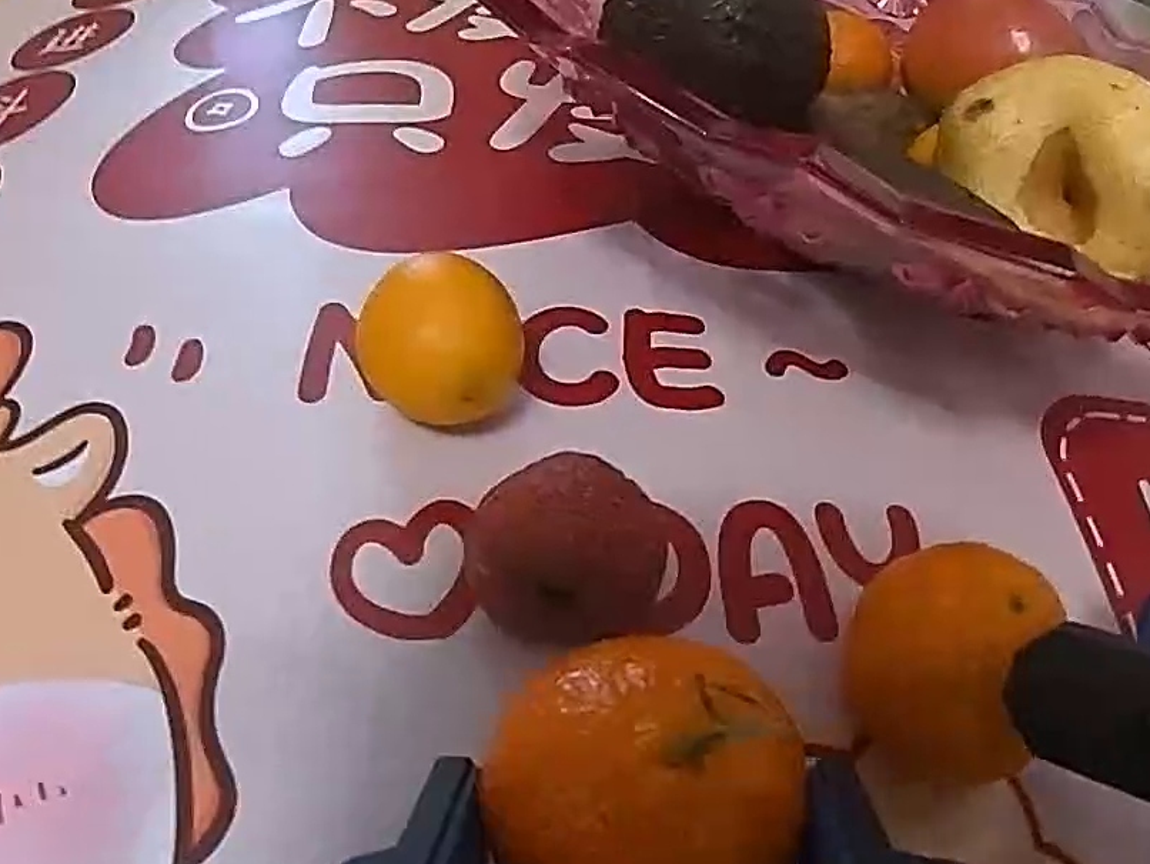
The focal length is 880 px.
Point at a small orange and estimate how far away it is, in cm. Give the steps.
Pixel: (440, 339)
Edges: (395, 410), (491, 273)
Size in the image = sqrt((491 - 395)^2 + (410 - 273)^2) = 167 px
Actual size ≈ 3.1 cm
Distance from the camera = focal length * actual size / size in the image = 880 * 3.1 / 167 = 16.3 cm
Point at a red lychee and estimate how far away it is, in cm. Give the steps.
Pixel: (572, 556)
Edges: (465, 549), (668, 549)
Size in the image = 668 - 465 = 203 px
Actual size ≈ 3.2 cm
Distance from the camera = focal length * actual size / size in the image = 880 * 3.2 / 203 = 13.9 cm
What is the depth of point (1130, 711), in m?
0.094
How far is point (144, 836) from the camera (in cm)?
11.8
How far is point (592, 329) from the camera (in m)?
0.197
